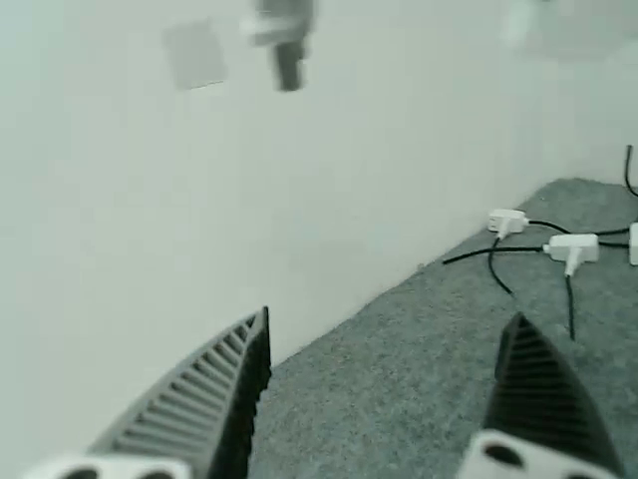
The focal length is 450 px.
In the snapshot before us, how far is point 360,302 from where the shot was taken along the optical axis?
0.603m

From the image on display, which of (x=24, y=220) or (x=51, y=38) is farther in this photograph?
(x=24, y=220)

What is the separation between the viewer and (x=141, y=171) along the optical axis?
43.7cm

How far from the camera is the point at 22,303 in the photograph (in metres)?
0.416

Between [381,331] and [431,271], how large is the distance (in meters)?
0.136

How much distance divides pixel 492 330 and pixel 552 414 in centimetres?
43.4

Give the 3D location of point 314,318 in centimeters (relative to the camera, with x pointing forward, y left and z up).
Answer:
(57.2, 0.4, -10.0)

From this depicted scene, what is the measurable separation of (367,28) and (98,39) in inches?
11.16

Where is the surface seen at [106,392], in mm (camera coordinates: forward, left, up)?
(464, 217, -156)

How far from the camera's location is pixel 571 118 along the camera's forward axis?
731 millimetres

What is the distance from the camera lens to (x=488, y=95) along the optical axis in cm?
63.3

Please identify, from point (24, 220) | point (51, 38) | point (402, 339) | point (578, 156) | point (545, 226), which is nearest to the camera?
point (51, 38)

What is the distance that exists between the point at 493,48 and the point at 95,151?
0.519 meters

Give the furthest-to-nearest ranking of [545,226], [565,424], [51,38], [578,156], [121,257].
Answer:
[578,156] → [545,226] → [121,257] → [51,38] → [565,424]

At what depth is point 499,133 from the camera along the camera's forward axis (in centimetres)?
66.1

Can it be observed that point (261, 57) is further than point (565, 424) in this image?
Yes

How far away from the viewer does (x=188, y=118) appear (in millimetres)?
441

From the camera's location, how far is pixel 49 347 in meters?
0.433

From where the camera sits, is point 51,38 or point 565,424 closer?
point 565,424

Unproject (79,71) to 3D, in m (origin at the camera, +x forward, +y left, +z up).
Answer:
(0.390, 0.206, 0.146)

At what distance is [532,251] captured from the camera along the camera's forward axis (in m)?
0.593

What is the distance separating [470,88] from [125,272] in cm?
49.1

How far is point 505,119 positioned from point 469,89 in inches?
3.52
